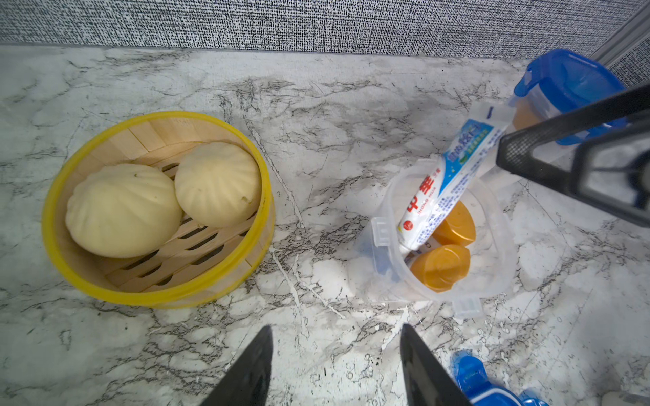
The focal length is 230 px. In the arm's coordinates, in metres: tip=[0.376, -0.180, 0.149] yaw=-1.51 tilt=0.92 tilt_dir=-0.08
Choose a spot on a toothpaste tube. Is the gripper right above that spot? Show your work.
Toothpaste tube: pixel (442, 186)
Going straight down, the gripper lands at: (307, 327)
Offset right in the image ≈ 0.060 m
Offset up in the image ≈ 0.067 m
Image right, in the arm's axes = (cos(yaw), sin(yaw)) = (cos(-1.51), sin(-1.51)) = (0.061, -0.998)
Image up, in the arm's axes = (-sin(yaw), cos(yaw)) = (0.998, 0.061)
Move = offset right × image right + offset up × image up = 0.060 × (0.061, -0.998) + 0.067 × (0.998, 0.061) = (0.071, -0.056) m
Goal = tip + move = (0.376, -0.180) + (0.071, -0.056) = (0.447, -0.236) m
Length of the move = √(0.071² + (-0.056)²) = 0.090 m
Lined up (within 0.02 m)? 0.090 ≥ 0.02, so no
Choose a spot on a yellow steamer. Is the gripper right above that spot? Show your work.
Yellow steamer: pixel (175, 294)
Going straight down, the gripper lands at: (307, 327)
Offset right in the image ≈ -0.097 m
Offset up in the image ≈ 0.021 m
Image right, in the arm's axes = (cos(yaw), sin(yaw)) = (cos(-1.51), sin(-1.51)) = (0.061, -0.998)
Image up, in the arm's axes = (-sin(yaw), cos(yaw)) = (0.998, 0.061)
Move = offset right × image right + offset up × image up = -0.097 × (0.061, -0.998) + 0.021 × (0.998, 0.061) = (0.015, 0.098) m
Goal = tip + move = (0.376, -0.180) + (0.015, 0.098) = (0.391, -0.082) m
Length of the move = √(0.015² + 0.098²) = 0.099 m
Lined up (within 0.02 m)? 0.099 ≥ 0.02, so no
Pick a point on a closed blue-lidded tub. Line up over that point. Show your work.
Closed blue-lidded tub: pixel (569, 91)
Going straight down, the gripper lands at: (307, 327)
Offset right in the image ≈ 0.195 m
Offset up in the image ≈ 0.163 m
Image right, in the arm's axes = (cos(yaw), sin(yaw)) = (cos(-1.51), sin(-1.51)) = (0.061, -0.998)
Image up, in the arm's axes = (-sin(yaw), cos(yaw)) = (0.998, 0.061)
Move = offset right × image right + offset up × image up = 0.195 × (0.061, -0.998) + 0.163 × (0.998, 0.061) = (0.175, -0.185) m
Goal = tip + move = (0.376, -0.180) + (0.175, -0.185) = (0.551, -0.365) m
Length of the move = √(0.175² + (-0.185)²) = 0.255 m
Lined up already (within 0.02 m)? 0.255 ≥ 0.02, so no
